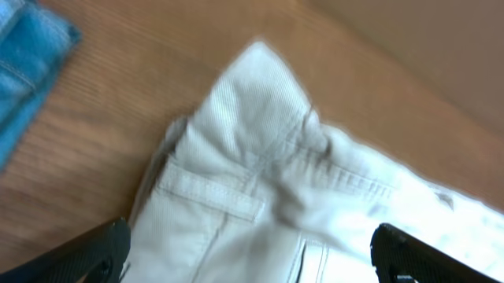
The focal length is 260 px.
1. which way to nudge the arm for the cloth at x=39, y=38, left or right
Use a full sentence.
Relative to my fingers, the cloth at x=39, y=38 is on my left.
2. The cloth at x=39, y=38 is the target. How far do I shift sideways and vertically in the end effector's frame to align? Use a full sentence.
Move the gripper 122 millimetres to the left and 62 millimetres up.
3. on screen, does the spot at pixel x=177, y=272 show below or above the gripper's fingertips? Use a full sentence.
The spot at pixel x=177, y=272 appears below the gripper's fingertips in the photo.
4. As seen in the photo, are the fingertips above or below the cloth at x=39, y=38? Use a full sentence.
The fingertips appear below the cloth at x=39, y=38 in the photo.
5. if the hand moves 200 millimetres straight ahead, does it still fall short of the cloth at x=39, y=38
no
